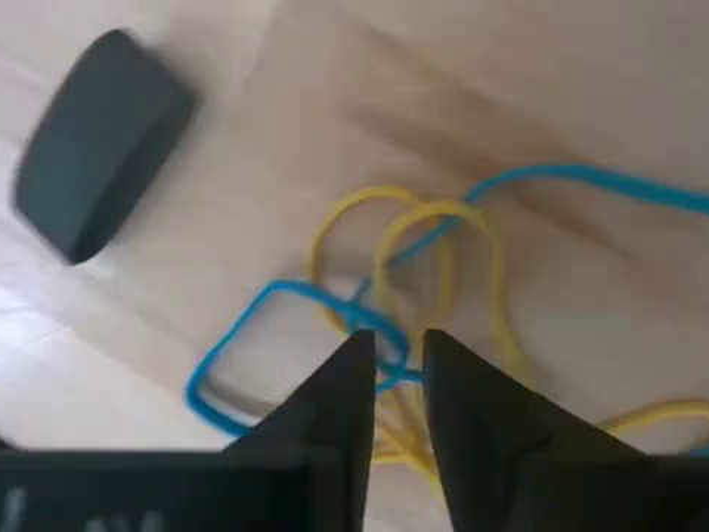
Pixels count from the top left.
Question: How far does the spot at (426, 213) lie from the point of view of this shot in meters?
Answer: About 0.107 meters.

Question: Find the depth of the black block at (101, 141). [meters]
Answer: About 0.107 meters.

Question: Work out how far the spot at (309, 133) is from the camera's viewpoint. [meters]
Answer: About 0.107 meters.

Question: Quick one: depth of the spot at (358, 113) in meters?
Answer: About 0.103 meters.

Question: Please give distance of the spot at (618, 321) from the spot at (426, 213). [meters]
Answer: About 0.050 meters.

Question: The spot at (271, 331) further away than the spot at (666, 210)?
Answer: Yes.

